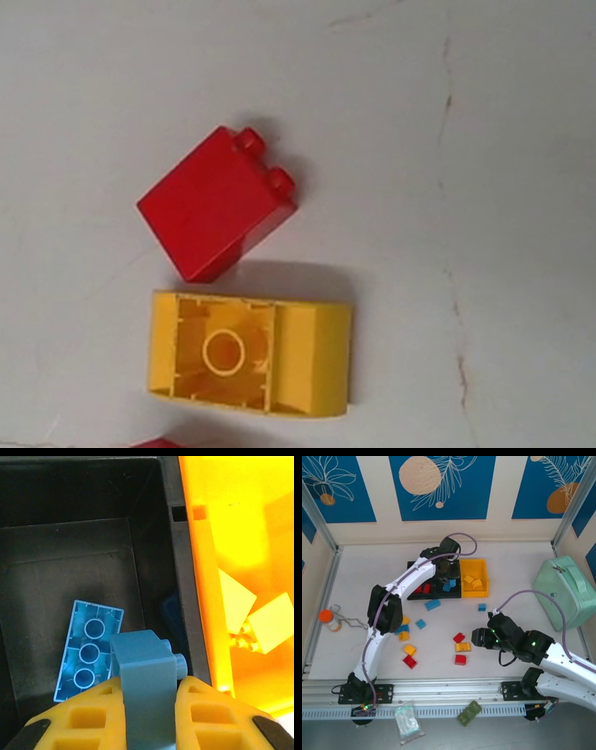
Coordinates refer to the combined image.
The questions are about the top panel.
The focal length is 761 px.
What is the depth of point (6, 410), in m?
0.278
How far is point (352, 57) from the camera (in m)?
0.226
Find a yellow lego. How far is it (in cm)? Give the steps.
Location: (253, 350)
Edge pixels: (151, 348), (349, 361)
Span in the image = √((349 - 151)² + (361 - 348)²) = 198 px
True span ≈ 5.9 cm
Depth = focal length × true span / span in the image = 761 × 5.9 / 198 = 22.7 cm
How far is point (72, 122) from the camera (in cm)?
27.3
